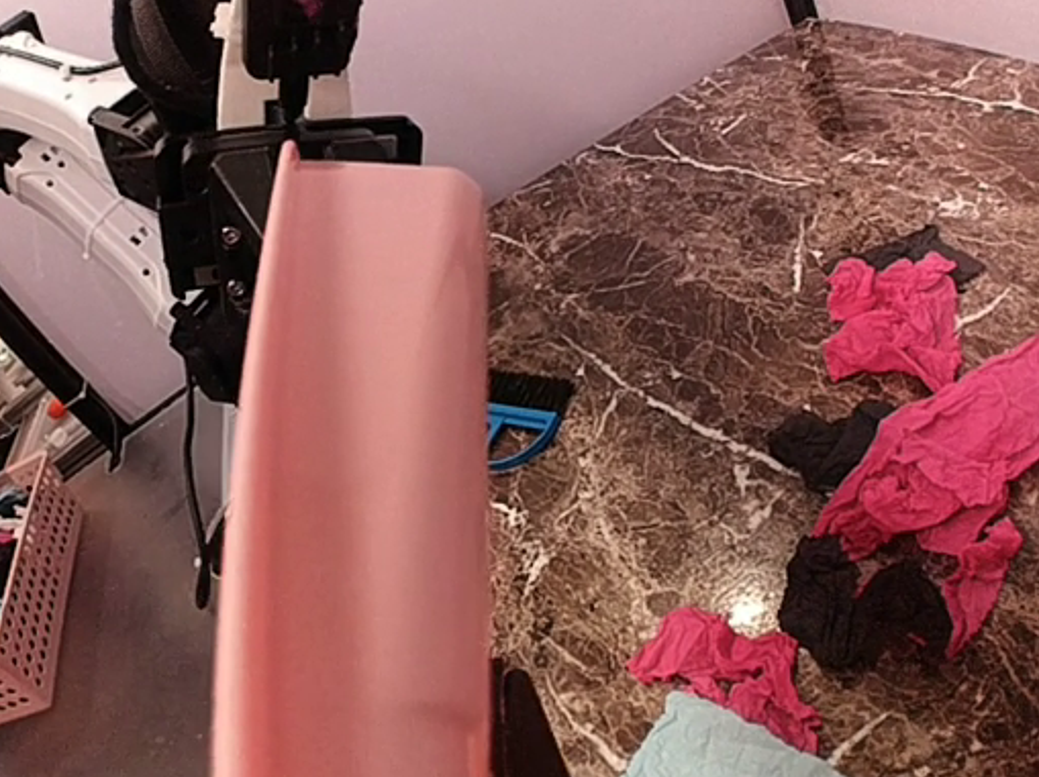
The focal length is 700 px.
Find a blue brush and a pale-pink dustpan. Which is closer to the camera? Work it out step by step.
Blue brush: at (525, 402), depth ≈ 47.6 cm
Pale-pink dustpan: at (354, 602), depth ≈ 7.0 cm
Depths: 7.0 < 47.6
Closer: pale-pink dustpan
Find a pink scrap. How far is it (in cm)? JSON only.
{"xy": [897, 311], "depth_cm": 35.6}
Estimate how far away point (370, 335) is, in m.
0.09
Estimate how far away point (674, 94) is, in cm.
79.5
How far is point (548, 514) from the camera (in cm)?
40.0
